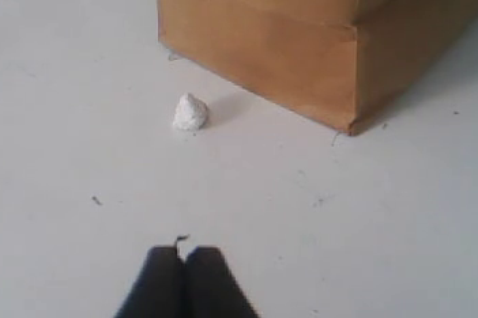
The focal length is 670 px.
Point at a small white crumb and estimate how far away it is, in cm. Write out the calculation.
Pixel: (191, 116)
Edges: (186, 131), (197, 98)
Size in the image = √((197 − 186)² + (131 − 98)²) = 35 px
Real size ≈ 1.8 cm
Depth = focal length × real size / size in the image = 670 × 1.8 / 35 = 34.5 cm
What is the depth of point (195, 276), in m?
0.102
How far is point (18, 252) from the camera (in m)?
0.312
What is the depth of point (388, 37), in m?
0.312
